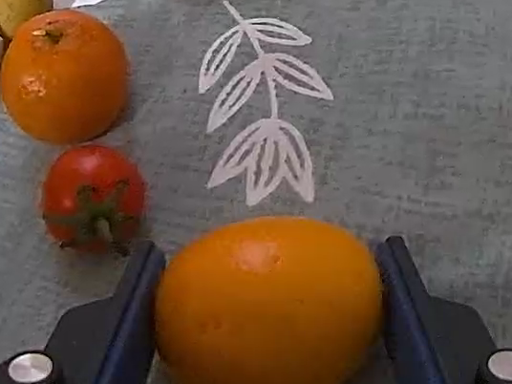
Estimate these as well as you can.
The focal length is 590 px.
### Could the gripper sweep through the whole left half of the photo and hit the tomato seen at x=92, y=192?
yes

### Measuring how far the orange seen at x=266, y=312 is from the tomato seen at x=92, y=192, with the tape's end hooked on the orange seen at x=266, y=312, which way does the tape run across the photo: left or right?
left

